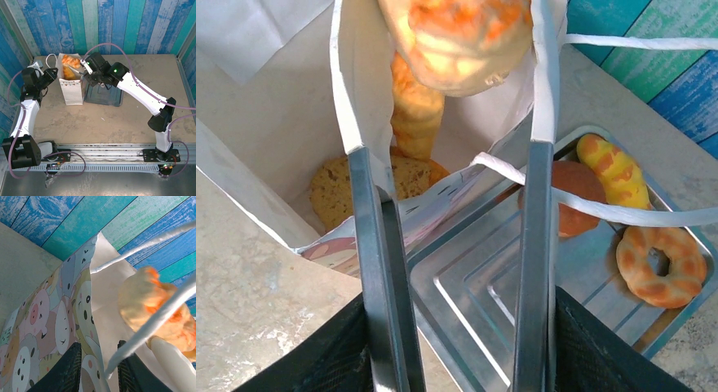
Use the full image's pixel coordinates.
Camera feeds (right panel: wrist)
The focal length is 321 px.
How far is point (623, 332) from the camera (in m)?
0.368
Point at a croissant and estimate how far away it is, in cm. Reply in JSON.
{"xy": [416, 115], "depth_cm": 28.4}
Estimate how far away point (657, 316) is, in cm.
37.7
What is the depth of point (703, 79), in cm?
41.8
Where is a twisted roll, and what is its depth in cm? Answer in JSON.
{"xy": [612, 171], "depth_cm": 39.1}
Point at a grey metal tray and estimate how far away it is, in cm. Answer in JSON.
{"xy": [473, 294], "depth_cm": 36.3}
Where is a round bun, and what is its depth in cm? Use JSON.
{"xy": [578, 178], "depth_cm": 37.5}
